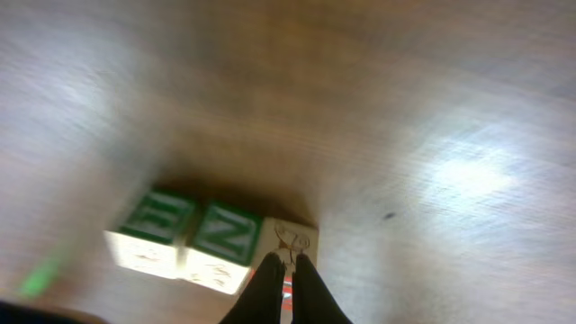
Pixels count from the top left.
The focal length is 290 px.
From the lens, the spot at pixel x=237, y=49 is about 4 inches away.
In this photo, of the spot at pixel x=400, y=264 and the spot at pixel x=323, y=167, the one closer to the camera is the spot at pixel x=323, y=167.
By my estimate, the spot at pixel x=69, y=213 is 7 inches from the camera.
The camera's distance to the spot at pixel x=489, y=141 comes out to 4 inches.
